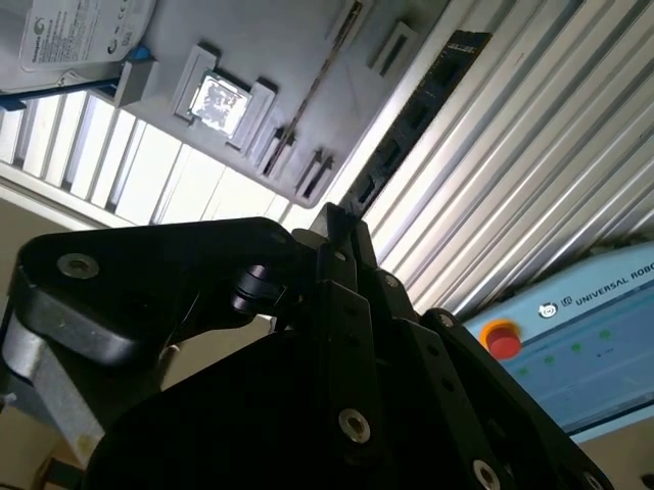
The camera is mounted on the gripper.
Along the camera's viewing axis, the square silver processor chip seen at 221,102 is 29.5 centimeters out.
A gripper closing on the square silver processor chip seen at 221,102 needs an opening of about 3.6 centimeters.
